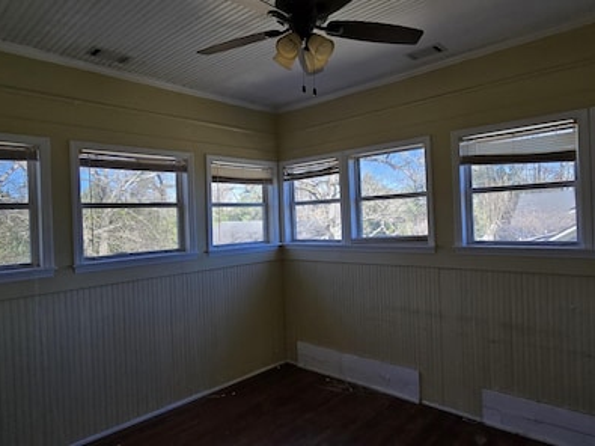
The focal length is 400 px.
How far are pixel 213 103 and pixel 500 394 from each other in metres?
3.49

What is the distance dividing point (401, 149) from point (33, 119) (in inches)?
110

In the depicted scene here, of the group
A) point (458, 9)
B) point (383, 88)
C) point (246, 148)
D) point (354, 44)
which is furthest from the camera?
point (246, 148)

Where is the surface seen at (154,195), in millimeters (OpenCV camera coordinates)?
(-1217, -240, 3480)

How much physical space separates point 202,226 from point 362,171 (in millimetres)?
1601

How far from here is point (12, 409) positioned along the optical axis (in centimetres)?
271

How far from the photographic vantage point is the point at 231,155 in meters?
4.00

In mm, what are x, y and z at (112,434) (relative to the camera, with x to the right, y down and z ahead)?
(-1400, 1609, 3105)

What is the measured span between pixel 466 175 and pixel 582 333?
1.34 metres

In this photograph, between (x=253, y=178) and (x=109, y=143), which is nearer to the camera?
(x=109, y=143)

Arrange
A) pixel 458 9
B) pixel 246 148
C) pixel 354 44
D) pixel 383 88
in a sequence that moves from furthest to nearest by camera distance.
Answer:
pixel 246 148
pixel 383 88
pixel 354 44
pixel 458 9

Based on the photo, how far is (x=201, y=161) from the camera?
3.75 meters

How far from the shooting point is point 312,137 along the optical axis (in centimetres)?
411

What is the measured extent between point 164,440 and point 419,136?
307 cm

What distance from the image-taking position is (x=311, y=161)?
4.16 metres

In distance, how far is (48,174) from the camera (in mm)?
2868

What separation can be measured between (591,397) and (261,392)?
2591 mm

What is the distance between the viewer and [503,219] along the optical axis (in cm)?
291

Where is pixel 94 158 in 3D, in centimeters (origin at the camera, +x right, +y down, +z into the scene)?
(-154, -49, 312)

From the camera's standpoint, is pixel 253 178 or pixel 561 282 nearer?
pixel 561 282

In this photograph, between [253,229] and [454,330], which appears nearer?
[454,330]

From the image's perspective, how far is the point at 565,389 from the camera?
2.60 metres

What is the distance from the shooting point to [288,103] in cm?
423
